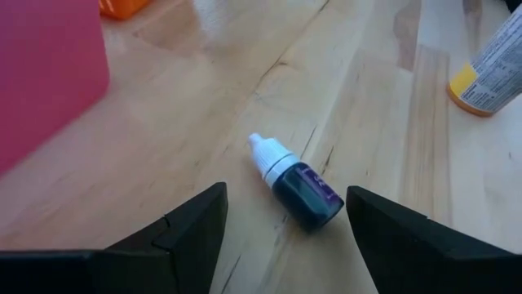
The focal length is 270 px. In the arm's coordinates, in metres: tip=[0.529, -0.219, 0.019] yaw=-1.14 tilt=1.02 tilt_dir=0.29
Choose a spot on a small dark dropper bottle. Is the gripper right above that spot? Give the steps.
Small dark dropper bottle: at (295, 181)
Where the gripper would land: (287, 195)
Gap right in the image ≈ 0.001 m
Gap up in the image ≈ 0.002 m
Image right, in the arm's axes = (cos(yaw), sin(yaw)) = (cos(-1.14), sin(-1.14)) = (0.418, -0.909)
Image up, in the arm's axes = (-sin(yaw), cos(yaw)) = (0.909, 0.418)
Move = gap right * image right + gap up * image up = 0.001 * (0.418, -0.909) + 0.002 * (0.909, 0.418) = (0.002, 0.000) m
New position = tip + move = (0.529, -0.219) + (0.002, 0.000) = (0.531, -0.219) m
Length of the move = sqrt(0.002^2 + 0.000^2) = 0.002 m
Lined up (within 0.02 m)? 0.002 < 0.02, so yes
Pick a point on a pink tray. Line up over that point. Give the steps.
Pink tray: at (41, 74)
Where the gripper would land: (287, 195)
Gap right in the image ≈ -0.098 m
Gap up in the image ≈ 0.029 m
Image right, in the arm's axes = (cos(yaw), sin(yaw)) = (cos(-1.14), sin(-1.14)) = (0.418, -0.909)
Image up, in the arm's axes = (-sin(yaw), cos(yaw)) = (0.909, 0.418)
Move = gap right * image right + gap up * image up = -0.098 * (0.418, -0.909) + 0.029 * (0.909, 0.418) = (-0.015, 0.101) m
New position = tip + move = (0.529, -0.219) + (-0.015, 0.101) = (0.514, -0.118) m
Length of the move = sqrt((-0.015)^2 + 0.101^2) = 0.102 m
Lined up before moving (within 0.02 m)? 0.102 >= 0.02, so no
